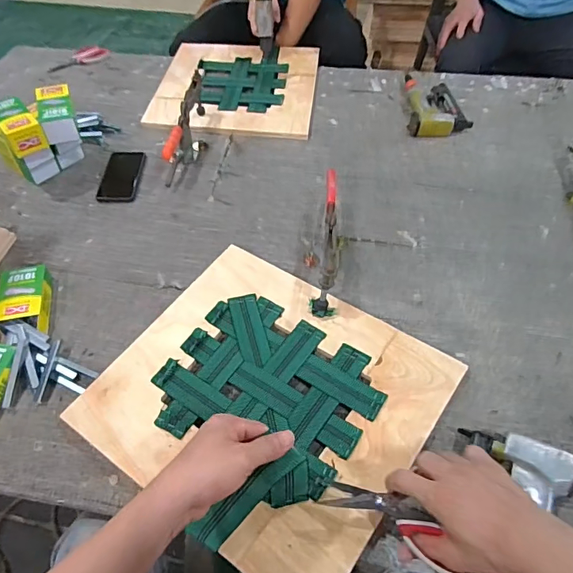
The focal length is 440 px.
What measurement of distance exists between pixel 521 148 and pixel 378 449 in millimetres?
798

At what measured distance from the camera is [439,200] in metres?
0.92

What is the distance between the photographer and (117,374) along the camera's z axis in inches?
24.57

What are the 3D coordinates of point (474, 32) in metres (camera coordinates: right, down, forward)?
(0.526, -0.711, 1.341)

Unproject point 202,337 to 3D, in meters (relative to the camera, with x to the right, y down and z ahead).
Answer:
(-0.132, 0.081, 0.674)

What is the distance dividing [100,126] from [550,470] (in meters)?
1.07

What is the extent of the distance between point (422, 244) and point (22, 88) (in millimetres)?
1129

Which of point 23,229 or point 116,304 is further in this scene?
point 23,229

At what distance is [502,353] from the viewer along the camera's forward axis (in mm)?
684

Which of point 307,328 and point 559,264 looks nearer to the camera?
point 307,328

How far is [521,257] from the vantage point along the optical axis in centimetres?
82.4

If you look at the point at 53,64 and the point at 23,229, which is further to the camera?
the point at 53,64

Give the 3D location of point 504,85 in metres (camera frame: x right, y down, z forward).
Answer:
(0.556, -0.512, 1.214)

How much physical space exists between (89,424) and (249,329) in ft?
0.88

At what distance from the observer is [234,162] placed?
39.02 inches

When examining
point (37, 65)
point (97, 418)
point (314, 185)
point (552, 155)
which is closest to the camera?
point (97, 418)

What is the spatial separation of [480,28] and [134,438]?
1.42 meters

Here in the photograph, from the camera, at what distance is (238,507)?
1.506ft

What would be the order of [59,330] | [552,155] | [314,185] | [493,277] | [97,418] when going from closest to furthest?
[97,418] → [59,330] → [493,277] → [314,185] → [552,155]

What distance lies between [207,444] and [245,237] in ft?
1.65

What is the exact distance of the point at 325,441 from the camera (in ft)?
1.87

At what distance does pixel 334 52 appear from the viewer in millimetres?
1288

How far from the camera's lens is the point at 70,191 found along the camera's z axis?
2.994ft
